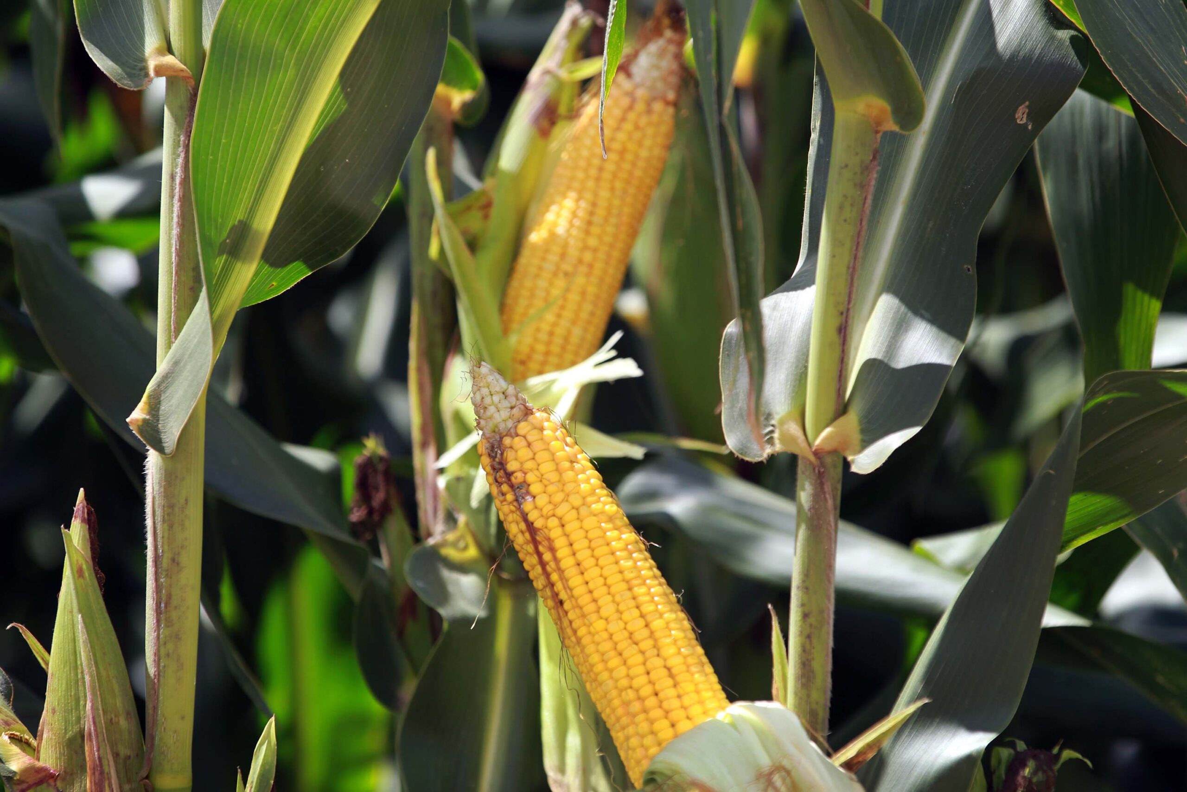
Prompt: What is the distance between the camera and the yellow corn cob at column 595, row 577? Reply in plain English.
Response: About 545 mm from the camera.

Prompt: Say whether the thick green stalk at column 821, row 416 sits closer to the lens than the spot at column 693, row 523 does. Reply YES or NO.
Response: YES.

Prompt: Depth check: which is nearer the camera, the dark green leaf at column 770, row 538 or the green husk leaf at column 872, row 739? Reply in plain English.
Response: The green husk leaf is nearer.

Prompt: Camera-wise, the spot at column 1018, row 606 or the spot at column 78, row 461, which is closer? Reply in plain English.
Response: I'd say the spot at column 1018, row 606.

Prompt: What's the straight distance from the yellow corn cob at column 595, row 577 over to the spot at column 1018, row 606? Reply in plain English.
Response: Approximately 165 mm.

